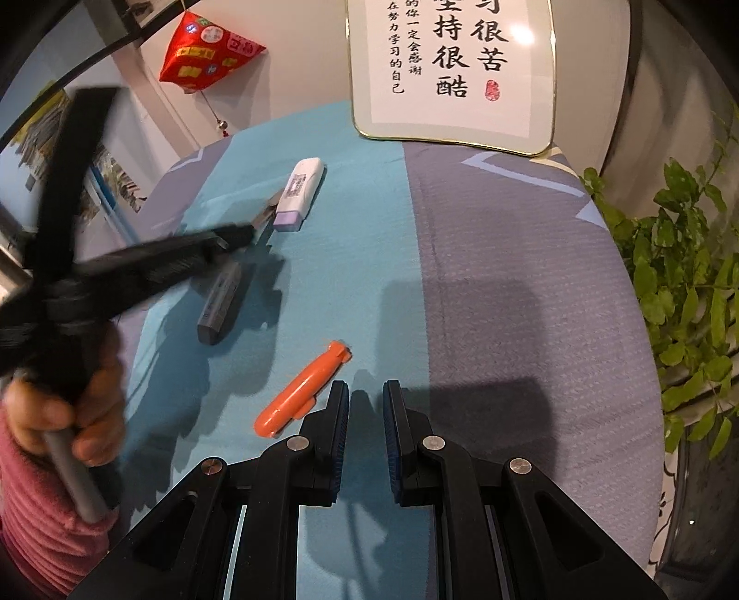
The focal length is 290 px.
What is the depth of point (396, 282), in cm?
17.0
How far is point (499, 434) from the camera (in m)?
0.12
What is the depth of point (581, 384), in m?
0.12
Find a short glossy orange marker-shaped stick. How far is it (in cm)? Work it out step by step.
Location: (293, 403)
Endpoints: (292, 380), (315, 403)
Size in the image = sqrt((315 - 292)^2 + (403 - 380)^2) = 33 px
Physical size ≈ 1.7 cm
Distance from the camera = focal length * physical size / size in the image = 290 * 1.7 / 33 = 14.9 cm
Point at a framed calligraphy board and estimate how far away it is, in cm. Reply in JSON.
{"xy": [496, 92], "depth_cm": 17.0}
